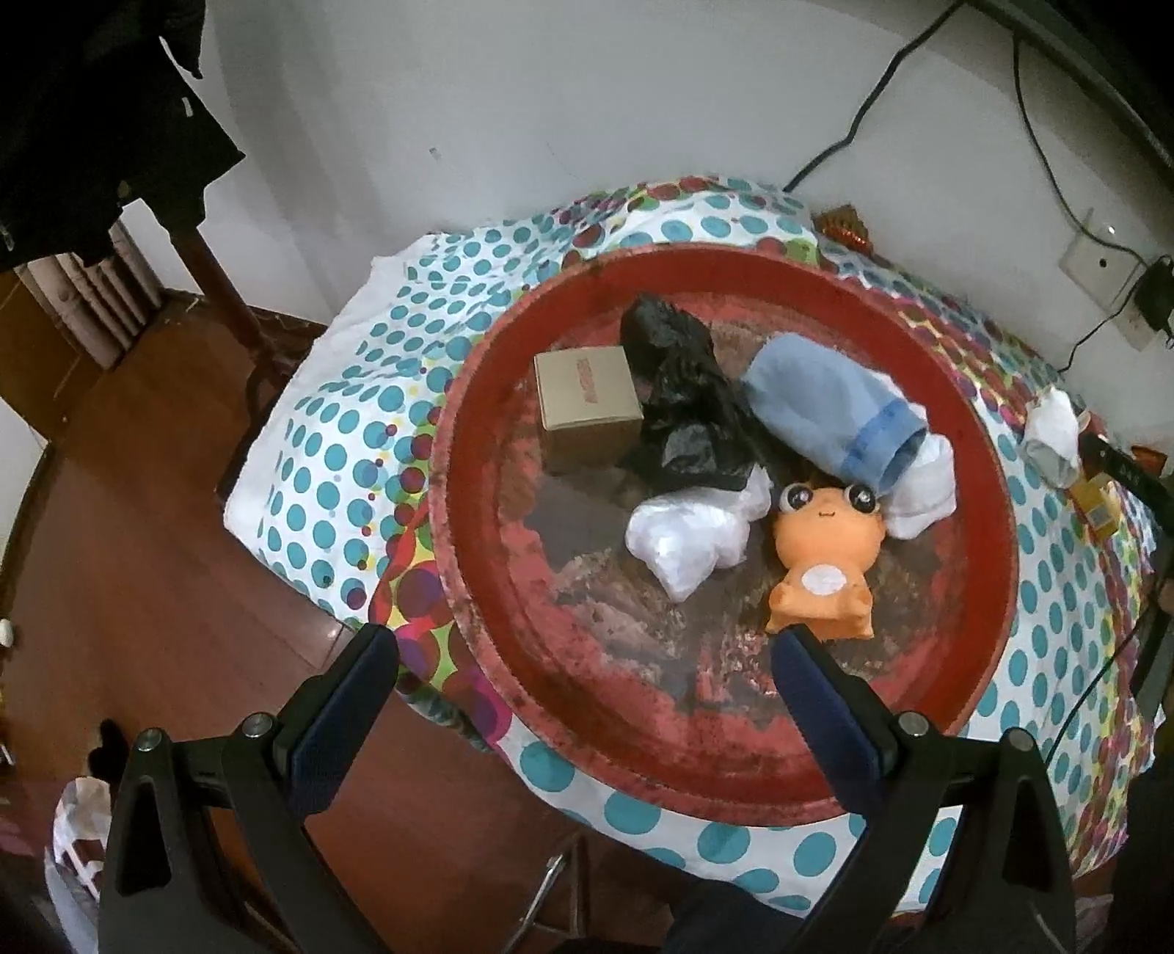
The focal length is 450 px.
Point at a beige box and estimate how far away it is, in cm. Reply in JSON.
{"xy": [588, 405], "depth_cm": 19.4}
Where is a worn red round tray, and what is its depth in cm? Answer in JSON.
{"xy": [658, 697], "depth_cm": 18.3}
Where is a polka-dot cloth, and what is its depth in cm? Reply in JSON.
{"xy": [328, 501], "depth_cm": 35.6}
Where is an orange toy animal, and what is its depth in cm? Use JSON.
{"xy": [829, 531], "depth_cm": 17.2}
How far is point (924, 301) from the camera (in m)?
0.310
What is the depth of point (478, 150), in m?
0.433
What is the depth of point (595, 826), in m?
0.163
